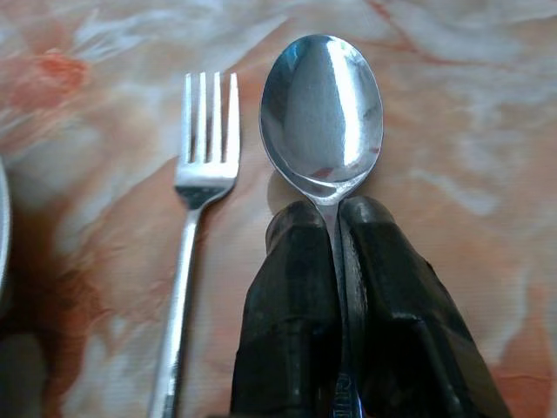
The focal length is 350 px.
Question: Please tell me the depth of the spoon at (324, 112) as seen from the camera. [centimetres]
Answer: 12.0

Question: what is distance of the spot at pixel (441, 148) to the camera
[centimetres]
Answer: 13.7

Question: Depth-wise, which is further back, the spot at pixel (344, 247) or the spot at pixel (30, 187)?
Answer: spot at pixel (30, 187)

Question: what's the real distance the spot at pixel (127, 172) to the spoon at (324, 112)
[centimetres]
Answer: 7.6

